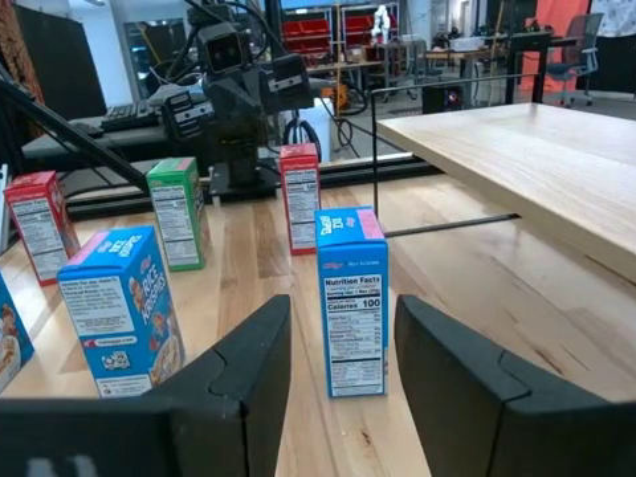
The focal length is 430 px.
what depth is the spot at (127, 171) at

0.723 metres

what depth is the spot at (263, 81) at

0.553 metres

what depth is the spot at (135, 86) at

3.761 metres

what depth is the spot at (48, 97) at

2.514 metres

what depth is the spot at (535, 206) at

0.227 metres

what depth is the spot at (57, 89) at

2.637 metres

